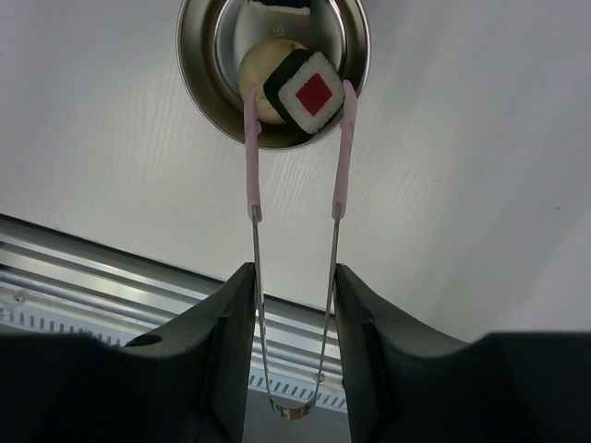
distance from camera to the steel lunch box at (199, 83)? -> 0.241 m
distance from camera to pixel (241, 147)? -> 0.308 m
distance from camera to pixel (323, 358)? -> 0.424 m
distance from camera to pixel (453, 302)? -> 0.384 m
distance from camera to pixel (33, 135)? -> 0.307 m
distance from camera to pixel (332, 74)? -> 0.231 m
